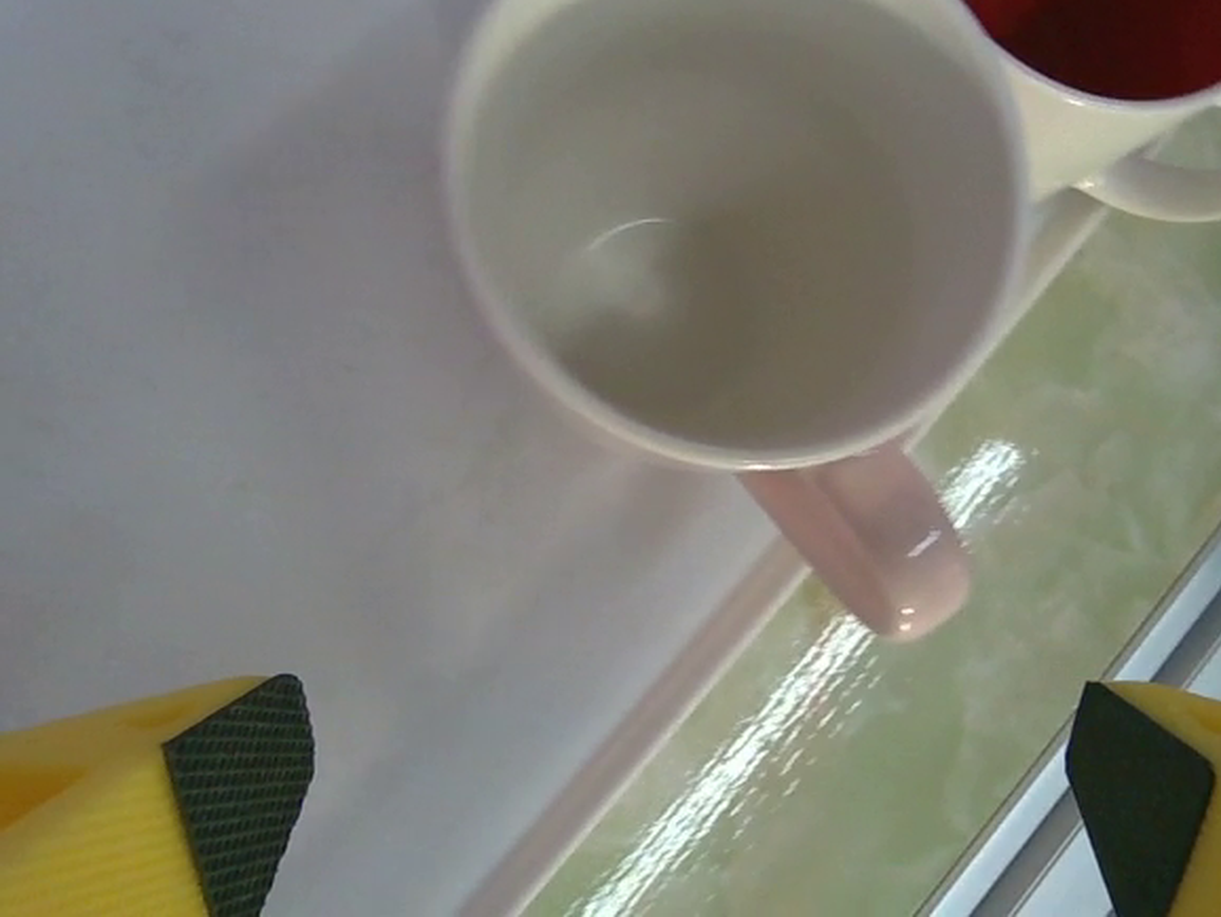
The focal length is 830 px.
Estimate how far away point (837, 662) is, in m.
0.211
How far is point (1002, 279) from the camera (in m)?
0.114
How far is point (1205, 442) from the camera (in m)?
0.233
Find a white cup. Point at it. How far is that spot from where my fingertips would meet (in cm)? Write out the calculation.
Where the fingertips would meet: pixel (685, 669), depth ~ 9.5 cm
White cup: pixel (740, 189), depth ~ 18.0 cm
Ahead = object depth - fingertip depth = 18.0 - 9.5 = 8.5 cm
Right of the fingertips ~ 1.3 cm
Down from the fingertips ~ -7.8 cm
Distance = sqrt(ahead**2 + right**2 + down**2) = sqrt(8.5**2 + 1.3**2 + (-7.8)**2) = 11.6 cm
